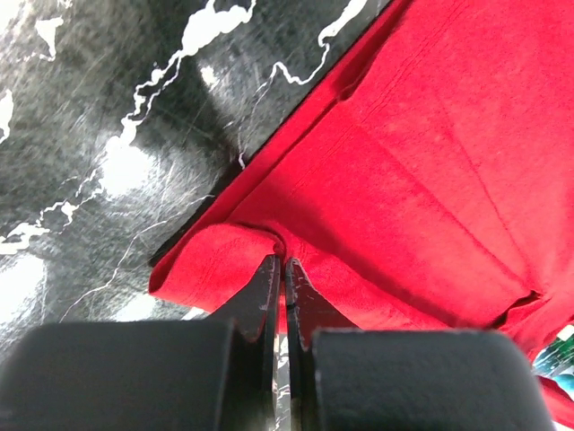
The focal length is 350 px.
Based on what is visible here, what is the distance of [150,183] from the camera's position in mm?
160

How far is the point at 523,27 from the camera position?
17.5cm

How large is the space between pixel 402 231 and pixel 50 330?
0.231 metres

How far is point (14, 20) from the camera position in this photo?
0.110 m

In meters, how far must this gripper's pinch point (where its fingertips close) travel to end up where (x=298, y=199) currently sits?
0.054

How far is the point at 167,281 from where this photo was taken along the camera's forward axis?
18.1 centimetres

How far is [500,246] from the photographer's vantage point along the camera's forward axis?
299mm

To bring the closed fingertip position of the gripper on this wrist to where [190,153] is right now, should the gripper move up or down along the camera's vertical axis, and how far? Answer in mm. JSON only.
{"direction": "up", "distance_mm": 49}

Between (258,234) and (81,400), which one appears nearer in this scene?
(81,400)

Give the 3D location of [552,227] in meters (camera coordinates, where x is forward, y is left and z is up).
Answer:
(0.308, -0.235, -0.008)

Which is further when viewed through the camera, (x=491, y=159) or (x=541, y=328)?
(x=541, y=328)

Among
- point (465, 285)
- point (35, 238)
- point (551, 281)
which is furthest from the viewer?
point (551, 281)

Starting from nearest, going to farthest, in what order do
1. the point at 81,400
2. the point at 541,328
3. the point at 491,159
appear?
the point at 81,400 < the point at 491,159 < the point at 541,328

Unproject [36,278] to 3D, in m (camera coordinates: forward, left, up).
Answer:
(0.169, 0.123, -0.029)

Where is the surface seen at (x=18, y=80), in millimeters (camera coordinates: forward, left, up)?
(120, 93, 48)

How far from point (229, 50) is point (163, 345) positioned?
0.432ft

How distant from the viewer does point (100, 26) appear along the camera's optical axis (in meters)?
0.119

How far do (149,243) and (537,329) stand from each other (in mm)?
533

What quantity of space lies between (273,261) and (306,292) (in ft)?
0.112

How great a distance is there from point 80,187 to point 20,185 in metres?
0.021

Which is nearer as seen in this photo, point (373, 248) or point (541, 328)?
point (373, 248)

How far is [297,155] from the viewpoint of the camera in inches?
6.95

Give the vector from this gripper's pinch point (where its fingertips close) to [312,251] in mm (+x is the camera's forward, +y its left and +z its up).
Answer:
(52, -16, 0)

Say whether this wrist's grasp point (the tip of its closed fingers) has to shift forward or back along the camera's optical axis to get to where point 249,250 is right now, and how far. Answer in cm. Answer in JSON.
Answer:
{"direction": "forward", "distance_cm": 2.8}

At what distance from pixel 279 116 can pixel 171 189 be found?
6.1 centimetres

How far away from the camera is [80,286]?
18.1cm

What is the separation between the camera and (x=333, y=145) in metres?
0.180
